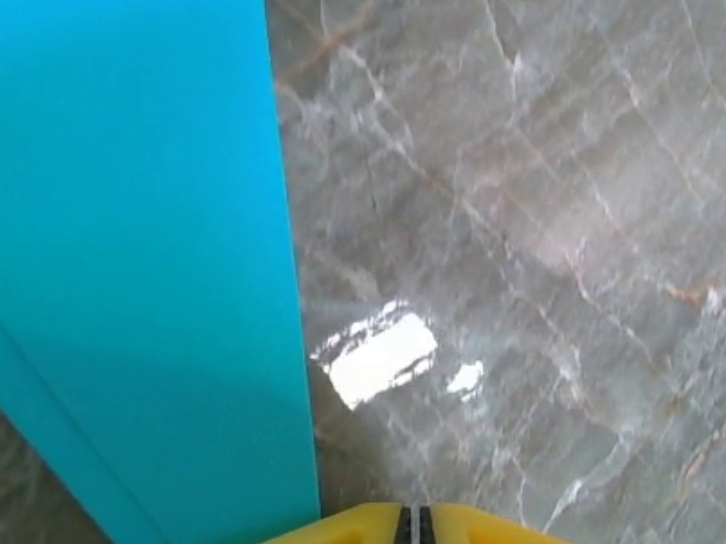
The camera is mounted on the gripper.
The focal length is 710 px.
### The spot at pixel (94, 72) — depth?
67 millimeters

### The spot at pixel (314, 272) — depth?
86 millimeters

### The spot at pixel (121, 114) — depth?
69 millimeters

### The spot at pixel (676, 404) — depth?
122 millimeters

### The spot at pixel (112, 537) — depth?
79 millimeters

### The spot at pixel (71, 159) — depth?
68 millimeters

